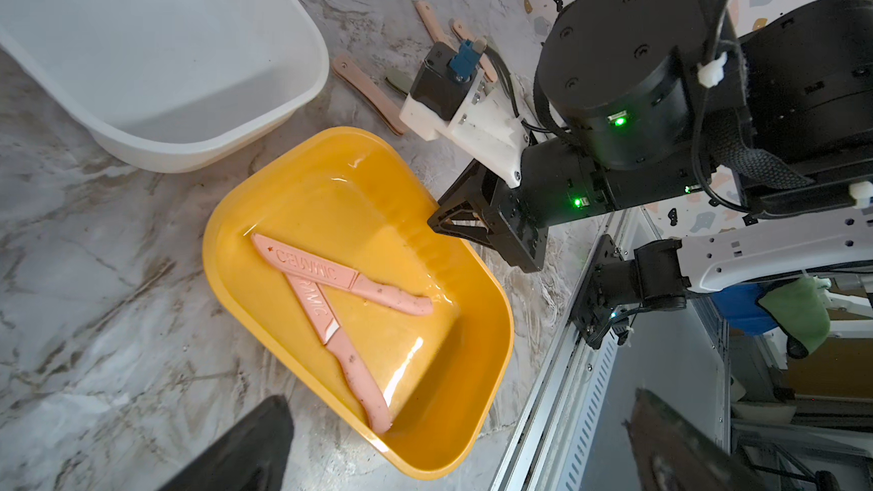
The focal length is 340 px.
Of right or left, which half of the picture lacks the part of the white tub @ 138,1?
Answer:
right
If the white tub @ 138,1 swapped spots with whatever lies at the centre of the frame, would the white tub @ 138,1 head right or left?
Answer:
right
